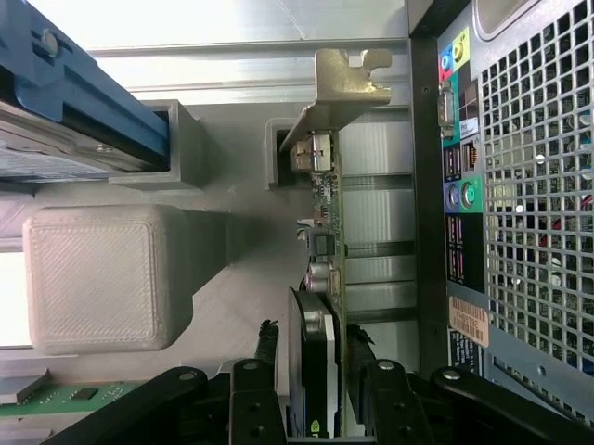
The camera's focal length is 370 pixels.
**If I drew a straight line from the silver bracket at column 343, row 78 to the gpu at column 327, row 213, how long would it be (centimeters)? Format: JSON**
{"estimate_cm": 6.6}

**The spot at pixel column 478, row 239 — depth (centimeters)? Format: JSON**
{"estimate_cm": 16.6}

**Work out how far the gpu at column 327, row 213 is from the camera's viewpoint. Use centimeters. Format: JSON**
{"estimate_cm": 14.7}

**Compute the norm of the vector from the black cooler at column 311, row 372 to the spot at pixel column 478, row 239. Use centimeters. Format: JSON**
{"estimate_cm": 9.7}

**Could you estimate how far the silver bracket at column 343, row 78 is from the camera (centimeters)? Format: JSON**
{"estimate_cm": 8.7}

